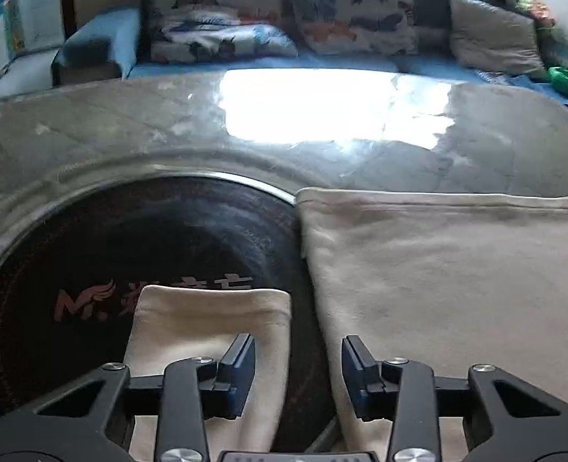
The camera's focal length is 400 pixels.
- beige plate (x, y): not in this picture
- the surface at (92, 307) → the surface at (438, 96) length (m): 0.459
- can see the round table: yep
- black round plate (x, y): (124, 245)
